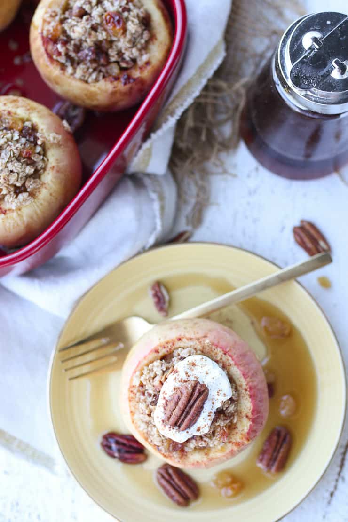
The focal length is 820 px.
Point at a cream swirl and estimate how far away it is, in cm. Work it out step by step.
Pixel: (211, 403)
Opposite edges: (167, 438), (213, 360)
Size in pixels = sqrt((213 - 167)**2 + (438 - 360)**2) = 91 px
True size ~ 5.1 cm
Depth = focal length * true size / size in pixels = 820 * 5.1 / 91 = 46.0 cm
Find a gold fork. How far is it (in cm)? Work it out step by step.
Pixel: (139, 325)
Opposite edges: (62, 363), (329, 256)
Size in pixels = sqrt((329 - 62)**2 + (363 - 256)**2) = 288 px
True size ~ 18.4 cm
Depth = focal length * true size / size in pixels = 820 * 18.4 / 288 = 52.4 cm
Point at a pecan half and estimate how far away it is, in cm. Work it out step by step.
Pixel: (186, 405)
Opposite edges: (171, 426), (200, 383)
Size in pixels = sqrt((200 - 171)**2 + (426 - 383)**2) = 52 px
True size ~ 2.9 cm
Depth = focal length * true size / size in pixels = 820 * 2.9 / 52 = 45.7 cm
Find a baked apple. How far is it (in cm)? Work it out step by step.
Pixel: (193, 393)
Opposite edges: (144, 336), (241, 449)
Size in pixels = sqrt((241 - 144)**2 + (449 - 336)**2) = 149 px
True size ~ 8.7 cm
Depth = focal length * true size / size in pixels = 820 * 8.7 / 149 = 47.9 cm
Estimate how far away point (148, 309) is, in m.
0.539
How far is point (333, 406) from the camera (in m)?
0.515
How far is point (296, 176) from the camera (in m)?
0.552
